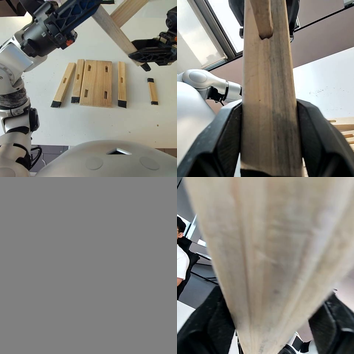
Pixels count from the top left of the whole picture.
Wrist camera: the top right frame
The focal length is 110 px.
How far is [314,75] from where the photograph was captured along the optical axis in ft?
2.158

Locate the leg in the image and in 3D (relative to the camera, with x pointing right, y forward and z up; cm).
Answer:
(268, 111), at (0.2, 8.1, -1.7)

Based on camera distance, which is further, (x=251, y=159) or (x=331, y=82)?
(x=331, y=82)

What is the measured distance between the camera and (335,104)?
1.313 feet

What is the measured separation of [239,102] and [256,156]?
4.4 centimetres

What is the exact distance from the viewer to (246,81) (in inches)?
3.83

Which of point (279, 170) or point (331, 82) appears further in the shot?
point (331, 82)

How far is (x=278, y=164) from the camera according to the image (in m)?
0.069

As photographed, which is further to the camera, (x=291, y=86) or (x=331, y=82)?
(x=331, y=82)

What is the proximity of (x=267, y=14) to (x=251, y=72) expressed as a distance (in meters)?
0.049

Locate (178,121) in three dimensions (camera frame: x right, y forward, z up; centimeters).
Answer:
(-17.5, 23.3, -6.6)

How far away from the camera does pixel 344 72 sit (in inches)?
21.52

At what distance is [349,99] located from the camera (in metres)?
0.389

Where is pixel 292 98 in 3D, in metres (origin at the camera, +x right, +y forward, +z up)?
(0.021, 0.082, -0.007)

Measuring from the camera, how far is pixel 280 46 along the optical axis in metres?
0.100

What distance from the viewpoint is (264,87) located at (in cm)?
8.9

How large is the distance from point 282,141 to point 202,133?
0.156 feet
